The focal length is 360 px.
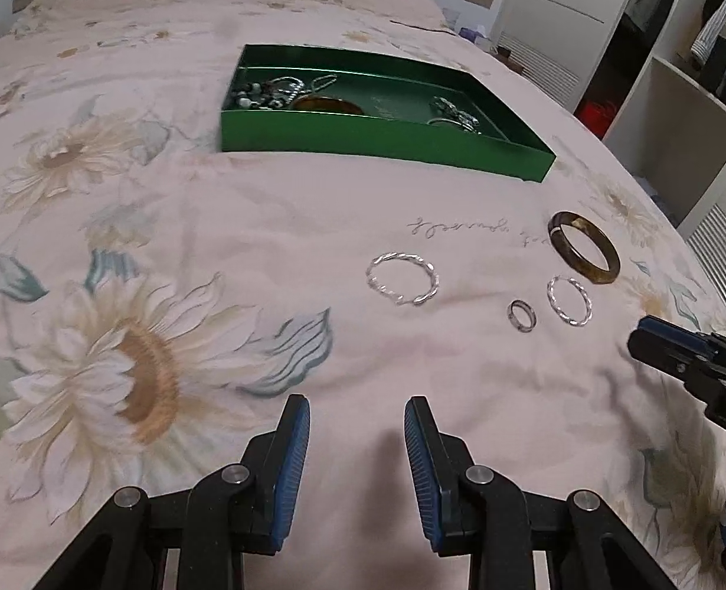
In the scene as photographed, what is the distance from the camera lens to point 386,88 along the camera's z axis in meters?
0.380

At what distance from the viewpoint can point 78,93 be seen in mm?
274

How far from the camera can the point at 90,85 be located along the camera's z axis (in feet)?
0.951

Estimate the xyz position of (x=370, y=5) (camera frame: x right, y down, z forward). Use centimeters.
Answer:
(3.2, -95.1, 91.2)

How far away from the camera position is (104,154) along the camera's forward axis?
210 mm

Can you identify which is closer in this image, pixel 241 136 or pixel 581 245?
pixel 241 136

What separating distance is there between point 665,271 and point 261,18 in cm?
83.7

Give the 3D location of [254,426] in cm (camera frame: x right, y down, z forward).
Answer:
(-4.2, 5.0, 12.9)

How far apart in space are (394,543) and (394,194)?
20.6 centimetres

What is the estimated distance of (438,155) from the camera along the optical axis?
0.280 meters

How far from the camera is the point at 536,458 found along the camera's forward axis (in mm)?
147

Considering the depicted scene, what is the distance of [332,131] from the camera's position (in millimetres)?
250

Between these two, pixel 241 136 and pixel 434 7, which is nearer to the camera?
pixel 241 136

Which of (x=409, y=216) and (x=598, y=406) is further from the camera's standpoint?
(x=409, y=216)

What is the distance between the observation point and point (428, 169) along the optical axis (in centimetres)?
27.4

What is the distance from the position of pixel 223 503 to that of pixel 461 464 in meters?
0.058

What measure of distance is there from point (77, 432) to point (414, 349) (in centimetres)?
15.4
